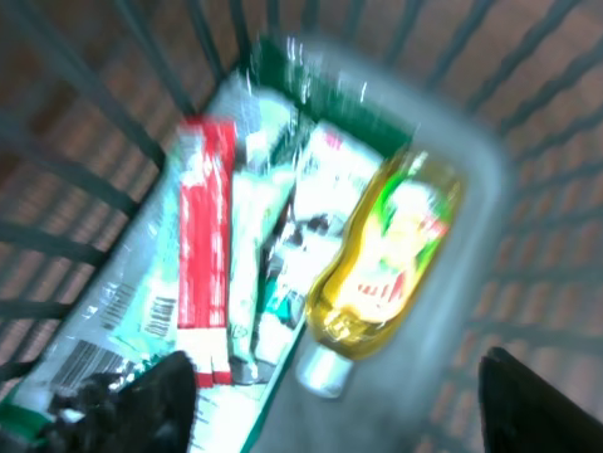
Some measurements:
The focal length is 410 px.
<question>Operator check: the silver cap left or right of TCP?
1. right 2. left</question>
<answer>2. left</answer>
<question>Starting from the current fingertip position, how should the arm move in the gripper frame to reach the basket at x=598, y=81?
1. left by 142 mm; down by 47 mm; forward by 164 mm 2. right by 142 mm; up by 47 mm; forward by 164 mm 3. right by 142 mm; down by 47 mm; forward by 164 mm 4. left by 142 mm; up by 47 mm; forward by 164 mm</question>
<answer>2. right by 142 mm; up by 47 mm; forward by 164 mm</answer>
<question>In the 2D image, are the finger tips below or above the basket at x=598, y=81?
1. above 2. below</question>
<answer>2. below</answer>
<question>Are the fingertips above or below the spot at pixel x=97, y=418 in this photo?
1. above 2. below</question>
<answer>1. above</answer>
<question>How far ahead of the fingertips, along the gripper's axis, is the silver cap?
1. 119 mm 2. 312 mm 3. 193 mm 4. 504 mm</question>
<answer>1. 119 mm</answer>
